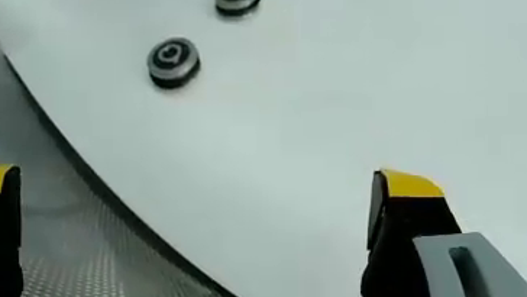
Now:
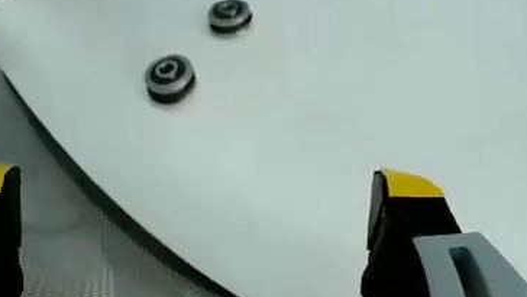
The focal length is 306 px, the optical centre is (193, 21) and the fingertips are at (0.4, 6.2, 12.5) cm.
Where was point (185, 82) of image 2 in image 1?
[190, 66]
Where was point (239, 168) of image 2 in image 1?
[243, 158]
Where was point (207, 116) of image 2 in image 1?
[212, 101]
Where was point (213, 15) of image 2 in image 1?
out of view
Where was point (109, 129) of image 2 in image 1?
[110, 114]
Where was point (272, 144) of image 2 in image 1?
[278, 133]
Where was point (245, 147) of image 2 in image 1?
[249, 135]
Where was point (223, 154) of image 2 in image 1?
[227, 142]
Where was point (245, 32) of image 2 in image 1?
[252, 15]
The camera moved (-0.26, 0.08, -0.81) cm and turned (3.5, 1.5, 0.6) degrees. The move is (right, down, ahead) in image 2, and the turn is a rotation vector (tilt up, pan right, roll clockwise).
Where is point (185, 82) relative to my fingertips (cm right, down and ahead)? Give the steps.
Match in image 1: (190, 66)
Lens distortion: small
Without the rotation = (190, 66) rotated by (-3.5, -1.5, -0.6) degrees = (182, 85)
Disparity in x = 182 - 185 = -3 px, too small to triangulate
Estimated depth: about 23.9 cm
Right of the camera = (x - centre x) * depth / focal length = (185 - 193) * 23.9 / 306 = -0.6 cm
Down from the camera = (y - centre y) * depth / focal length = (82 - 21) * 23.9 / 306 = 4.8 cm
From the fingertips = (right, down, depth) - fingertips = (-0.6, 4.8, 23.9) - (0.4, 6.2, 12.5) = (-1.0, -1.4, 11.4) cm
Between the fingers? no
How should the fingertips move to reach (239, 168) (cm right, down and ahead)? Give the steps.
Match in image 1: (243, 158)
Lens distortion: too large to triangulate
Estimated depth: about 18.5 cm
Right of the camera: about 3.0 cm
Down from the camera: about 9.8 cm
From the fingertips = (right, down, depth) - fingertips = (3.0, 9.8, 18.5) - (0.4, 6.2, 12.5) = (2.6, 3.6, 6.0) cm
Between the fingers? no
